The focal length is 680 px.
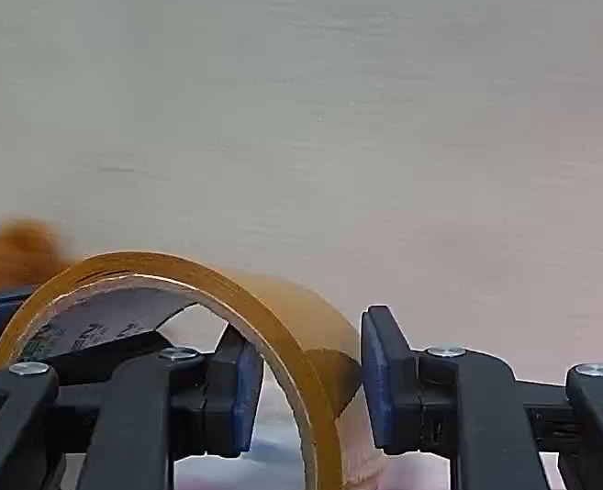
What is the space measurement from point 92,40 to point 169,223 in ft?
0.544

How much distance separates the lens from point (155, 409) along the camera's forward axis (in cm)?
8.4

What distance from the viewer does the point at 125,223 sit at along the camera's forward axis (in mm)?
514

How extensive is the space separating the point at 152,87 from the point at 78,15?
10.5 centimetres

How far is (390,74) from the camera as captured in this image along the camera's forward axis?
0.420m

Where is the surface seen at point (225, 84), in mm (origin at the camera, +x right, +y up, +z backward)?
(-54, 112, -470)

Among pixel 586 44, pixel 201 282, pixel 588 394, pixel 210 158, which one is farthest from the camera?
pixel 210 158

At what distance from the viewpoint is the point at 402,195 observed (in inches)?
16.58

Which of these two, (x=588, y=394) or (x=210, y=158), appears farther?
(x=210, y=158)

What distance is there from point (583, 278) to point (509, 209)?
60mm

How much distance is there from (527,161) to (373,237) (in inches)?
4.23

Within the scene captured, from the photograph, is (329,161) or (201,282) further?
(329,161)

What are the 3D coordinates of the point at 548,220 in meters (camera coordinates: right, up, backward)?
(0.145, 0.013, -0.383)

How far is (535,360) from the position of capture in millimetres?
392

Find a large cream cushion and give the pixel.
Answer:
[388,79]

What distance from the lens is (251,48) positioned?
459mm

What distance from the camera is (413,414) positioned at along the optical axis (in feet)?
0.324

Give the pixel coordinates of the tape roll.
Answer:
[324,373]

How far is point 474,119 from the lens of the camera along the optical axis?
399mm

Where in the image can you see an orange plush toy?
(3, 253)
